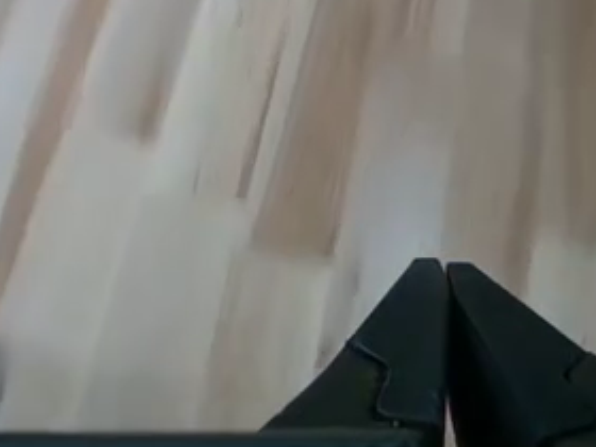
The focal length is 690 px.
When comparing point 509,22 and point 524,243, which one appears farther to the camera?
point 509,22

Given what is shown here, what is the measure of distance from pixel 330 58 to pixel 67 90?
0.129m

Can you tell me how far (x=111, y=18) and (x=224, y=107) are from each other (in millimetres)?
79

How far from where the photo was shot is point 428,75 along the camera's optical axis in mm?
343

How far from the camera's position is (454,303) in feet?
0.288

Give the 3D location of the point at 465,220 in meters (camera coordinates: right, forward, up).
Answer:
(0.078, 0.317, 0.002)

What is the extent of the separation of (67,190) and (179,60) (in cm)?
8.3

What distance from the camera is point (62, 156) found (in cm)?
33.6

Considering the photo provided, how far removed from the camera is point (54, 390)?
11.87 inches

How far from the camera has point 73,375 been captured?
30.3cm

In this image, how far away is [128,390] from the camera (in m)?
0.300

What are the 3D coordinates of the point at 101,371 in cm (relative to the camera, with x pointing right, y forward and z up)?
(-8.0, 30.3, -6.1)

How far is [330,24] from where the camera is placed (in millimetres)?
356

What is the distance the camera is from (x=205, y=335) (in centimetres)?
30.6

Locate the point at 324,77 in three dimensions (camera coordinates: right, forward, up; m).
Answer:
(0.014, 0.345, 0.074)

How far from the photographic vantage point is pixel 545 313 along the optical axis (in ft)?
0.986

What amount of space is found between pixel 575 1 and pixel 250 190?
20.5 centimetres

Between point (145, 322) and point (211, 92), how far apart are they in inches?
4.51

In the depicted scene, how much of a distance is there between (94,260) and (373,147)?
5.35 inches

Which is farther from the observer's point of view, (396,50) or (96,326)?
(396,50)

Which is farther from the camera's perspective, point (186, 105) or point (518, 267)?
point (186, 105)
